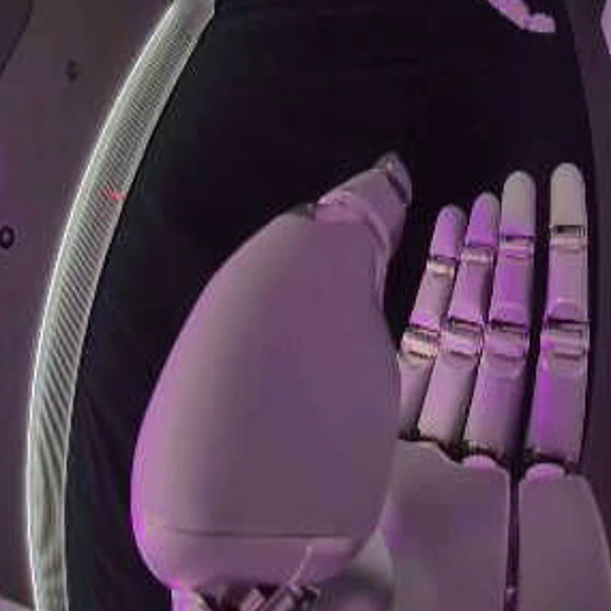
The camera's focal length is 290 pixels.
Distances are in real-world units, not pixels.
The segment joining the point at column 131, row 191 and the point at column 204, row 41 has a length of 0.739 metres.
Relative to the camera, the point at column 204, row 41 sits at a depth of 1.253 metres.
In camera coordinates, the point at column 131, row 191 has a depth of 1.172 metres.
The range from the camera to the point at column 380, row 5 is 0.777 metres.
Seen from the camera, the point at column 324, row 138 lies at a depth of 0.752 metres.
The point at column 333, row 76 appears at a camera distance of 0.792 metres.
